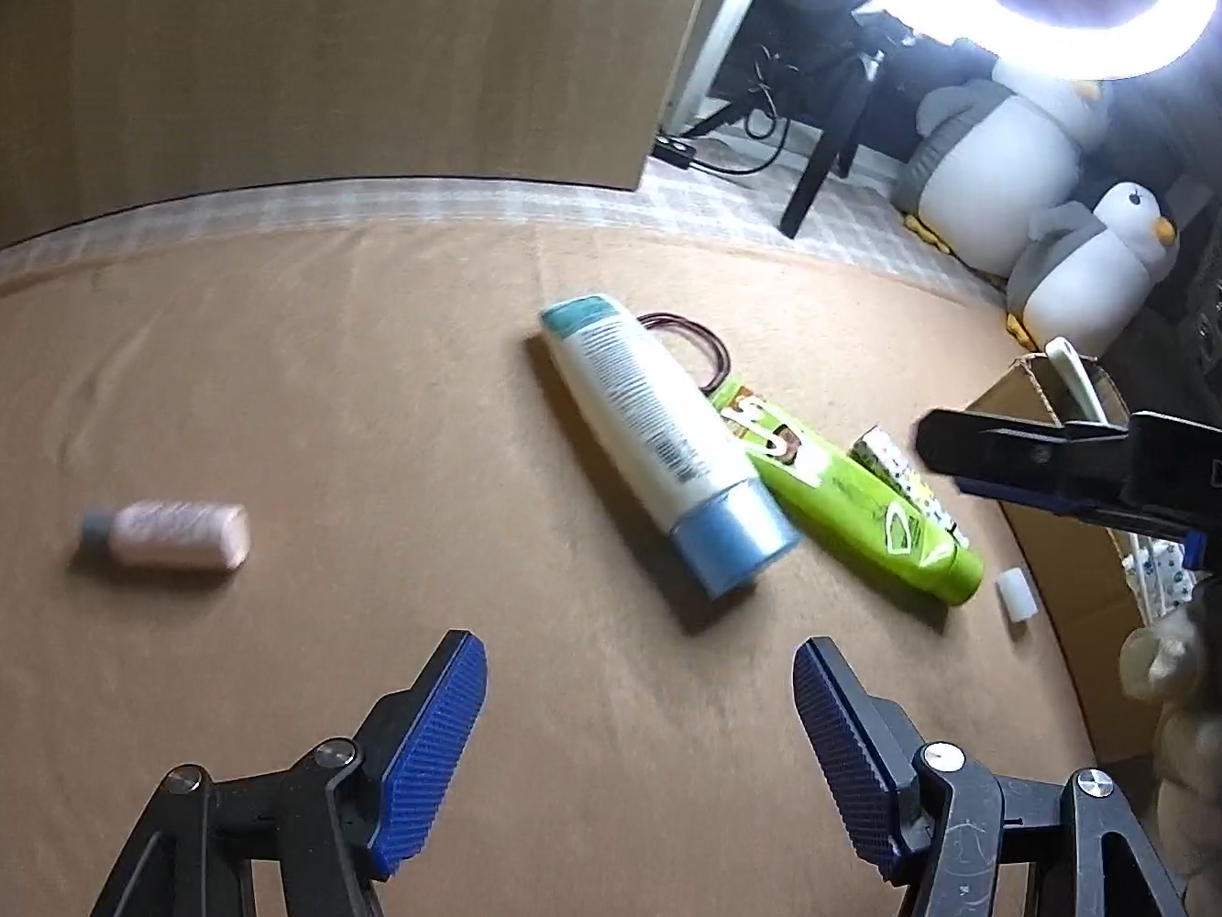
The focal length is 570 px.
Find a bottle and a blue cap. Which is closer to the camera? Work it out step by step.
Bottle: at (206, 537), depth ≈ 14.5 cm
Blue cap: at (731, 533), depth ≈ 19.9 cm
Compare the depths: 14.5 < 19.9
Closer: bottle
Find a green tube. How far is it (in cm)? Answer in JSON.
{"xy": [843, 504], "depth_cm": 24.0}
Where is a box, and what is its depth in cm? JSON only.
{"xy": [1073, 558], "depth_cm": 25.2}
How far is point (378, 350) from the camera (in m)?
0.22
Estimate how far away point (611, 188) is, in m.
0.33
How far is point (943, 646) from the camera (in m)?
0.24
